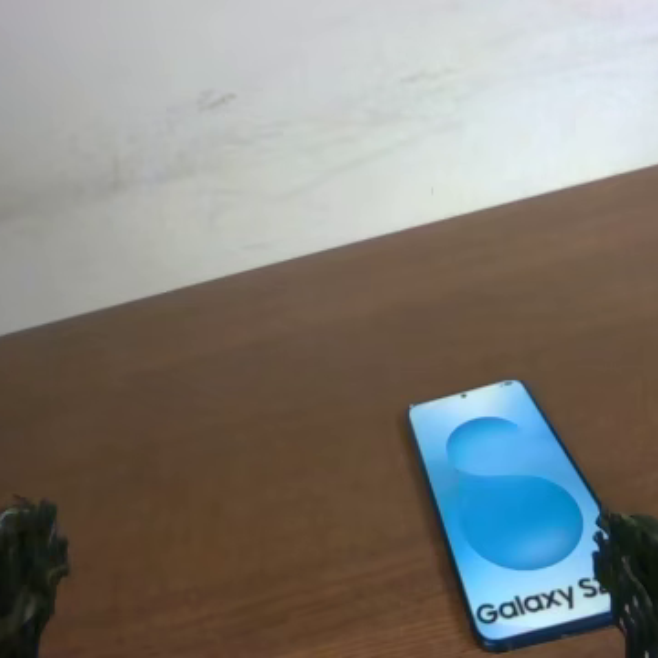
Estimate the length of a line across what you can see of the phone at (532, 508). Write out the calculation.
Real size ≈ 7.4 cm
Endpoints: (447, 534), (591, 491)
Size in the image = √((591 - 447)² + (534 - 491)²) = 150 px
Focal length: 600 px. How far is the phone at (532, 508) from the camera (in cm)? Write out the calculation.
Depth = focal length · real size / size in the image = 600 · 7.4 / 150 = 29.6 cm
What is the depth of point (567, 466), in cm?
30.9
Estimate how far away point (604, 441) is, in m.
0.325
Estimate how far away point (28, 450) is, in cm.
44.7
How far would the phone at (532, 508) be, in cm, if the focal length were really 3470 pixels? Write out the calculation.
Depth = focal length · real size / size in the image = 3470 · 7.4 / 150 = 171.2 cm
